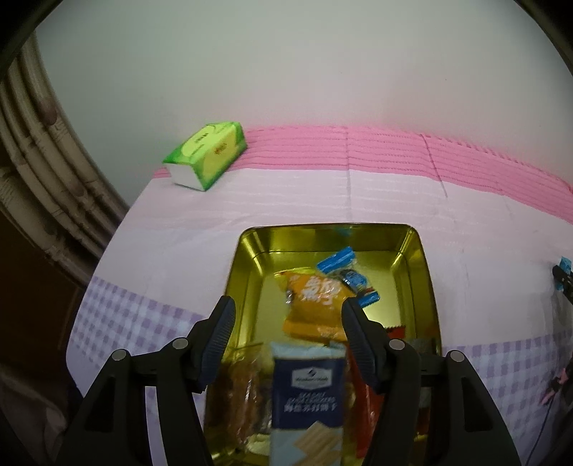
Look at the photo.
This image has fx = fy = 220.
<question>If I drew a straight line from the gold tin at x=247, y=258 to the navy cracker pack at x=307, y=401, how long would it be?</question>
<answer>~6 in</answer>
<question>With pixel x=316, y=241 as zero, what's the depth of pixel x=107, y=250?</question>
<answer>~4 in</answer>
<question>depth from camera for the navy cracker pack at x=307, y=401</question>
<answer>~5 in</answer>
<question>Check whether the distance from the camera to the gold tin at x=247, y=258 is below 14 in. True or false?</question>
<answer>true</answer>
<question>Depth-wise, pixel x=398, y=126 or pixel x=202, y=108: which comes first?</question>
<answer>pixel x=398, y=126</answer>
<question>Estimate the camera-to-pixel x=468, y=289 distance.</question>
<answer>~7 in</answer>
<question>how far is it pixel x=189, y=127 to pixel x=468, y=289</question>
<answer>~25 in</answer>
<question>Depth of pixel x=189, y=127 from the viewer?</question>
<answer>~18 in</answer>
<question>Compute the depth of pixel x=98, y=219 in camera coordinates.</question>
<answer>~27 in</answer>
